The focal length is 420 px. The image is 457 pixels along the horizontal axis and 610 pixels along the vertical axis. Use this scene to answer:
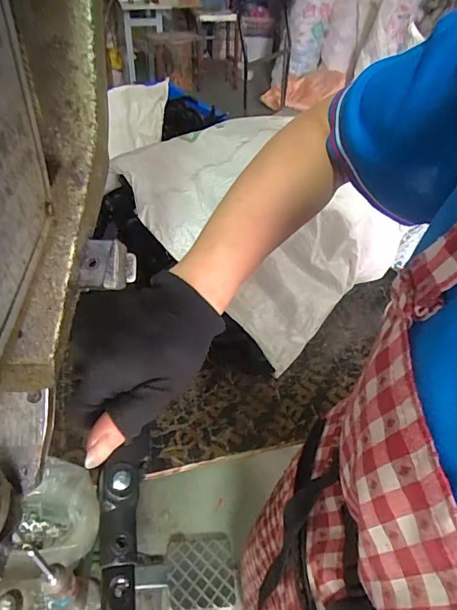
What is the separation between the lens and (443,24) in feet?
0.824

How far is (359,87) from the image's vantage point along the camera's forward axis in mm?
318

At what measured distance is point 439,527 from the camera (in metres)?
0.164

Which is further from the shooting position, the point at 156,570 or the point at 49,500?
the point at 156,570

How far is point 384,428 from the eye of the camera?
19.6 centimetres

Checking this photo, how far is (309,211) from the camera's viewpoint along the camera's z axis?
361 millimetres

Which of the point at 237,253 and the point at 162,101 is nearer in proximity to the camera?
the point at 237,253

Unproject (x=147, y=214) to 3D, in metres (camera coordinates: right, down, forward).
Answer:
(-0.125, -0.139, 0.637)

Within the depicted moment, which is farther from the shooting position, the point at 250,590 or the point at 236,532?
the point at 236,532

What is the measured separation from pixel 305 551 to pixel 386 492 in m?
0.202

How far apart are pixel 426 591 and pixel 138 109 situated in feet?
4.236

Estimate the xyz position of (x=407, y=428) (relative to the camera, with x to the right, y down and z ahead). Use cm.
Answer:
(7.6, 5.2, 18.3)

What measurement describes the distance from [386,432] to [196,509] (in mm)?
1135

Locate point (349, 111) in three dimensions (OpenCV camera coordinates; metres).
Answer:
(0.093, -0.149, 0.321)

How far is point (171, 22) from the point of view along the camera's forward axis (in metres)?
2.338

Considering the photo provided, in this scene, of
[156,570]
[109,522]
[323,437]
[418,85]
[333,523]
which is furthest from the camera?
[156,570]

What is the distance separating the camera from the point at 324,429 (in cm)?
41.6

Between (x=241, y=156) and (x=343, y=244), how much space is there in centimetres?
22.1

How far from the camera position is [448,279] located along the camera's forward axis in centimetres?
19.2

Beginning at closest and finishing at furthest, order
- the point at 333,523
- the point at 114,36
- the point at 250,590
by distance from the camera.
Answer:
the point at 333,523, the point at 250,590, the point at 114,36

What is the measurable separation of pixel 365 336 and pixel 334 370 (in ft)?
0.327

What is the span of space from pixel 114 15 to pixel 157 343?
2634 mm

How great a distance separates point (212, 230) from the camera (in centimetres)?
31.8
